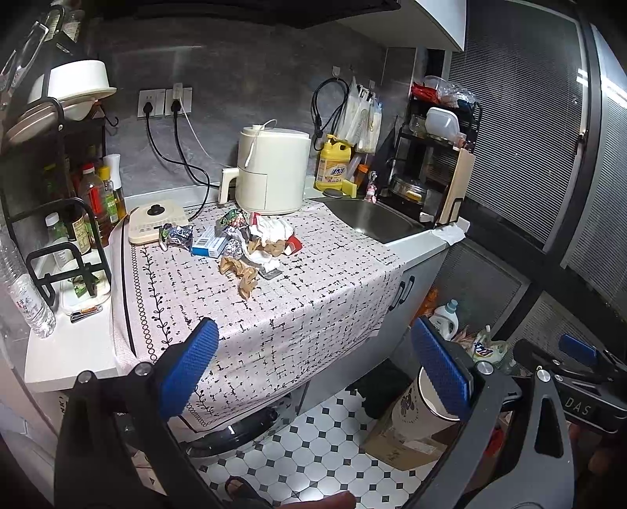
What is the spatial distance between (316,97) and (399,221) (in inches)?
24.00

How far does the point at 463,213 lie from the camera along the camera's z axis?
927 mm

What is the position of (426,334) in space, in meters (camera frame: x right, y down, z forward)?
(0.052, 0.039, 0.098)

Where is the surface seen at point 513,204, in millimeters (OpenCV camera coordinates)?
(864, -202, 758)

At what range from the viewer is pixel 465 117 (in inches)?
28.51

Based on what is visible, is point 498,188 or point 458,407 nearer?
point 458,407

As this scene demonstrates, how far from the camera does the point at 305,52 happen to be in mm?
687

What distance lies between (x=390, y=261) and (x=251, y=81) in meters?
0.736

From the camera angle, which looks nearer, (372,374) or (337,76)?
(337,76)

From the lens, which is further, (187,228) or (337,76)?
(337,76)

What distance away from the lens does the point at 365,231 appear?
41.83 inches

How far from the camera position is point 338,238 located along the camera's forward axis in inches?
26.48

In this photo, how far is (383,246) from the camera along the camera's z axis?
2.182 feet

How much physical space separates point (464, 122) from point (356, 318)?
0.896m

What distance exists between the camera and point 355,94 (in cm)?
86.1

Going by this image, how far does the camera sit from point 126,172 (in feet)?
1.845

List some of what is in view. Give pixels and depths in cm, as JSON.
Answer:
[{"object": "dish rack", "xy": [435, 157], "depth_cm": 102.0}, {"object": "sink", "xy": [372, 215], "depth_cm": 103.1}, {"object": "cream air fryer", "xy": [272, 171], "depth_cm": 64.4}, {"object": "yellow detergent bottle", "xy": [332, 162], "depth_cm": 96.1}, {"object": "patterned cloth", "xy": [274, 305], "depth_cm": 42.0}]

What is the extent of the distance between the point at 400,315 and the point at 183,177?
0.976m
